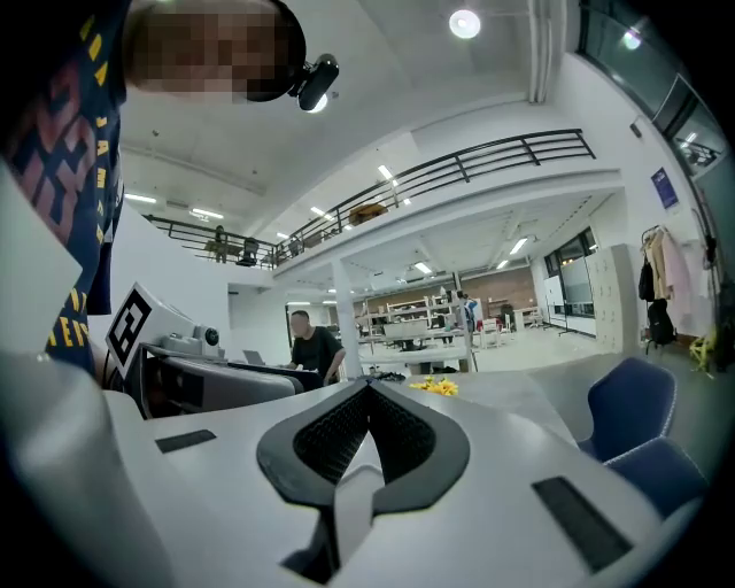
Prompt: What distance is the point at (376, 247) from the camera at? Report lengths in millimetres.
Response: 3107

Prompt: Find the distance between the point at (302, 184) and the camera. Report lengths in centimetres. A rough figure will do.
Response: 435

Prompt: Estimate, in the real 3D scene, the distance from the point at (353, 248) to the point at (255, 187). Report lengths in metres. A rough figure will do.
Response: 4.40

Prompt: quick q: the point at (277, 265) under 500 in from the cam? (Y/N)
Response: Y

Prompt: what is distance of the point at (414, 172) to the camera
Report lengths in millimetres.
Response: 2891

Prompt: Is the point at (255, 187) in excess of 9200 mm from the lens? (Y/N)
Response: N

